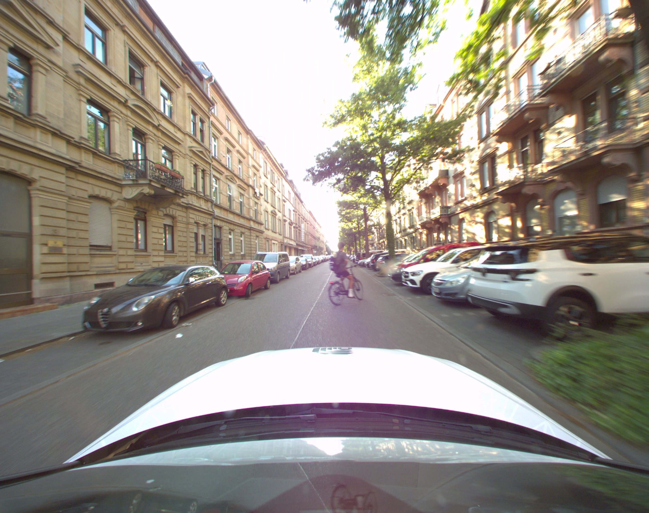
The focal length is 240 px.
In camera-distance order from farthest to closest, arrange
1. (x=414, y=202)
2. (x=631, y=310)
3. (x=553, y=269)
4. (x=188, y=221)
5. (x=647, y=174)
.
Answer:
(x=414, y=202), (x=188, y=221), (x=647, y=174), (x=553, y=269), (x=631, y=310)

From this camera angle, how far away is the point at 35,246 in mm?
7522

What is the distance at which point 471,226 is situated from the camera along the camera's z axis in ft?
63.0

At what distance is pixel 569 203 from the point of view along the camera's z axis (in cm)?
1130

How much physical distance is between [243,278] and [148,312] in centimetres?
484

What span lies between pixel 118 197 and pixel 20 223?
326cm

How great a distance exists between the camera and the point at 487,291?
15.2 feet

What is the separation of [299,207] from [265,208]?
27335mm

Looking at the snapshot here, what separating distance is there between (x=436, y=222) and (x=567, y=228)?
44.0ft

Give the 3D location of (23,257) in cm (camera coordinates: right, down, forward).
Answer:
(-925, 7, 735)

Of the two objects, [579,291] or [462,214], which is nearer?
[579,291]

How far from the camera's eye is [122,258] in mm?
10414

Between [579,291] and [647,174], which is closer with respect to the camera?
[579,291]

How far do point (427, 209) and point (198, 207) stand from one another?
955 inches

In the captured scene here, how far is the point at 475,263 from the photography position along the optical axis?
5.17 metres

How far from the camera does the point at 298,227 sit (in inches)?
2199

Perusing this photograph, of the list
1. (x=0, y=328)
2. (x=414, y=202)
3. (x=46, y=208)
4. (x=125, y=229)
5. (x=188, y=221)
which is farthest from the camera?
(x=414, y=202)

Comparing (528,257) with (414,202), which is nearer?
(528,257)

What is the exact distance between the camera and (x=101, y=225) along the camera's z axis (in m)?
9.83

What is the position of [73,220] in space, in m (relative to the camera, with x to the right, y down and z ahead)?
(-9.04, -1.21, 8.59)

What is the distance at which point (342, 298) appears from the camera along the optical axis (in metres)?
8.11

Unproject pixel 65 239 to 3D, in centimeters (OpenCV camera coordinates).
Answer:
(-886, -53, 816)

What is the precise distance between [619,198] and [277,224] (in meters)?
33.3
